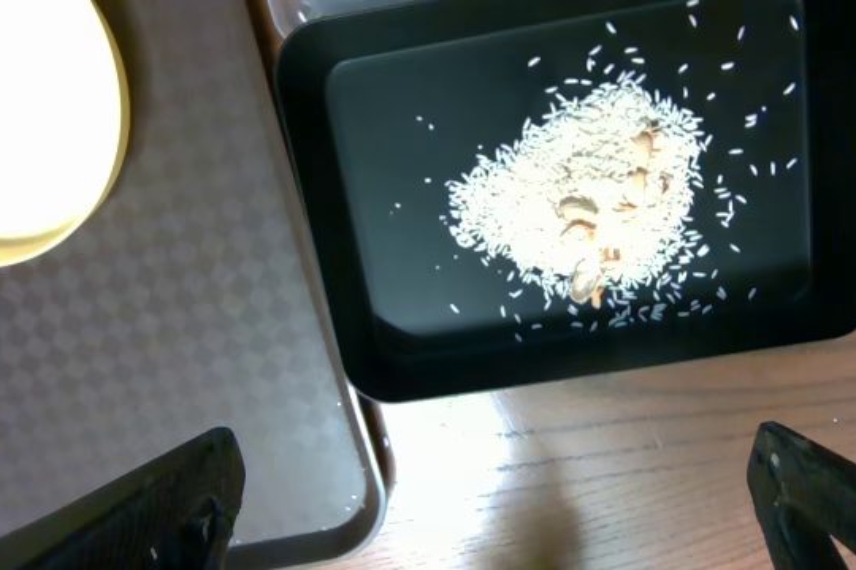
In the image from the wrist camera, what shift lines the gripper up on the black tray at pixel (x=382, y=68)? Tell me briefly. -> Adjust 5.5 cm to the left and 6.2 cm up.
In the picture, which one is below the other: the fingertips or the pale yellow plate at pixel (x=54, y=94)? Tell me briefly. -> In the picture, the fingertips are below the pale yellow plate at pixel (x=54, y=94).
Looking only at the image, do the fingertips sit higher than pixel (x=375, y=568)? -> Yes.
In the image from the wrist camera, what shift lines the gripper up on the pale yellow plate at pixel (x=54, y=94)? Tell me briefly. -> Adjust 23.1 cm to the left and 5.0 cm up.
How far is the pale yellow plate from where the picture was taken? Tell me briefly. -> It's roughly 27.2 cm from the lens.
